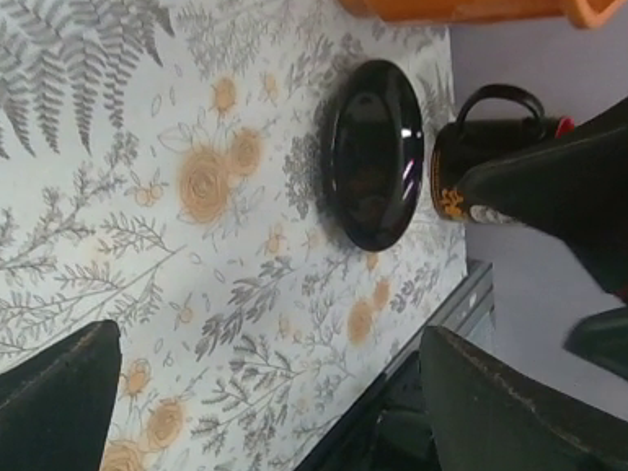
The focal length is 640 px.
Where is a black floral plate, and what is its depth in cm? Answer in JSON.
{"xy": [372, 150], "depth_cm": 51.1}
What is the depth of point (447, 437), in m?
0.128
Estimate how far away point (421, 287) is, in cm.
63.5
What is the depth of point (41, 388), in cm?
10.3
